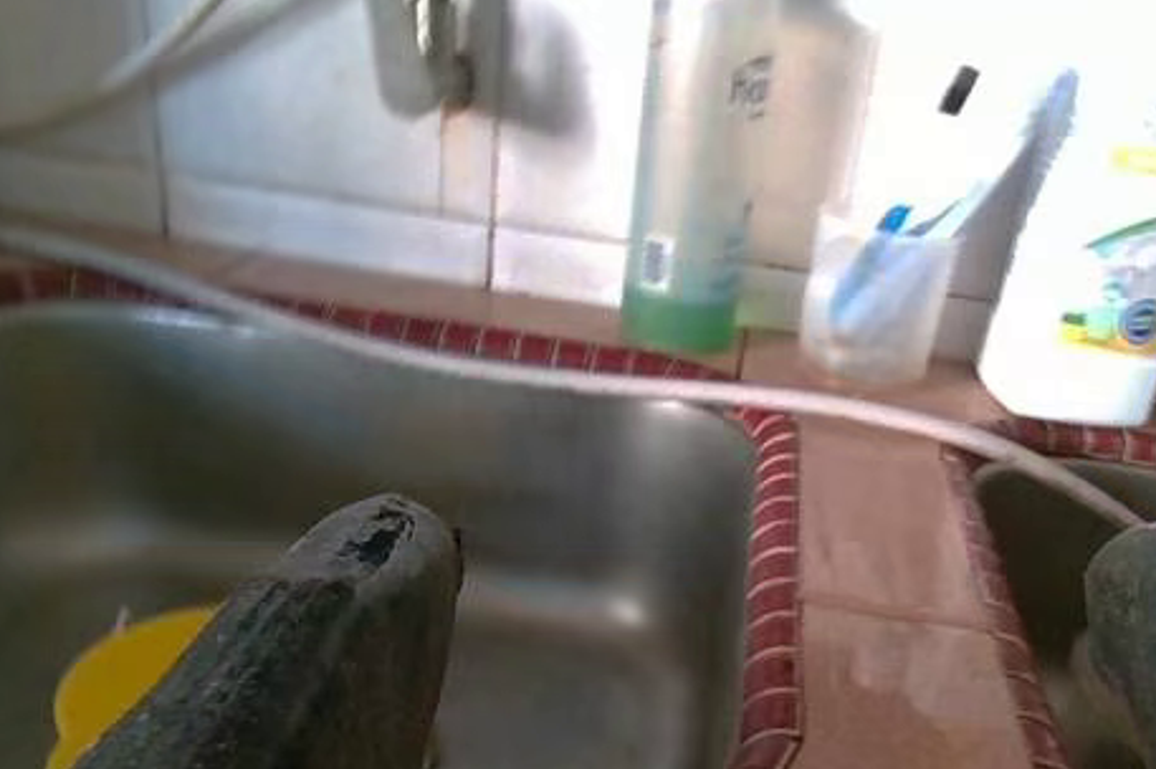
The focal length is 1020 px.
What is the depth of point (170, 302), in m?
0.512
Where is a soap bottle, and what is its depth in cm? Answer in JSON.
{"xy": [709, 84], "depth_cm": 46.1}
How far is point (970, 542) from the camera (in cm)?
38.0
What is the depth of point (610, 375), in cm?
48.7
